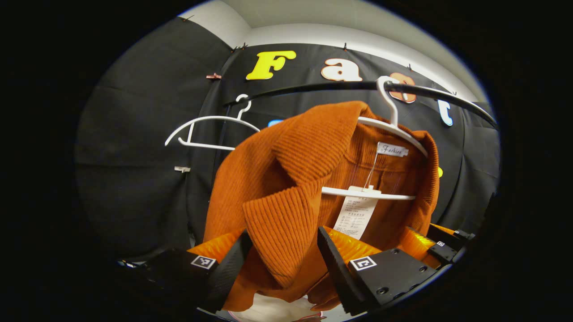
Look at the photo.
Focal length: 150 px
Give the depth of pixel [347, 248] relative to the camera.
3.4 inches.
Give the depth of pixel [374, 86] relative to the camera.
5.9 inches.
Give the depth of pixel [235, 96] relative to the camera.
30.3 inches.
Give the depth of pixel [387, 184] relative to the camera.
6.5 inches.
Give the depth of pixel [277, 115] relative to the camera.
27.9 inches.
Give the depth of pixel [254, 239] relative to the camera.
3.5 inches.
